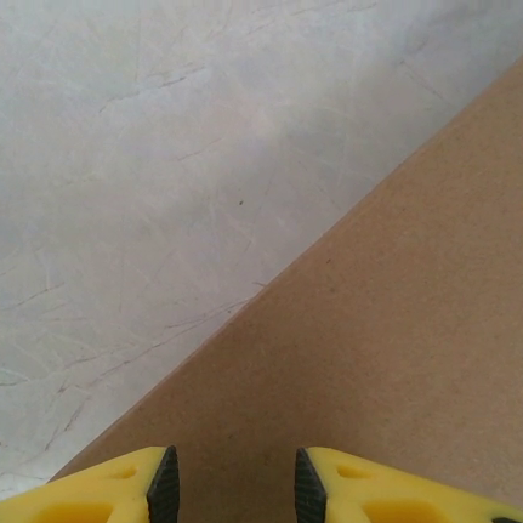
[request] How far do the arm's fingertips sit from the cardboard seen at <458, 305>, in centimeters? Reply in plain English.
[reply] Estimated at 6 cm.
